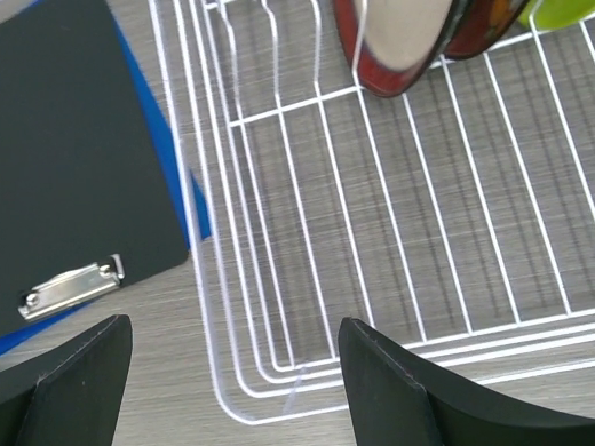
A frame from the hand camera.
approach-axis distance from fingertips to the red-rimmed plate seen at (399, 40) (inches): 8.5
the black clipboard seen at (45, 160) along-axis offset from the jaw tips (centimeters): 26.1
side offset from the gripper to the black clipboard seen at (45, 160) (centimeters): 17.9 to the left
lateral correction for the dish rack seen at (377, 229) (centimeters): 10.4 to the right
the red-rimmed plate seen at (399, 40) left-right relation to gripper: right
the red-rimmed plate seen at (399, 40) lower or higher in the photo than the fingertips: higher
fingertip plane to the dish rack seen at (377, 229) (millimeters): 160
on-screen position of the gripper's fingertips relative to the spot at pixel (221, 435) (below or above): above
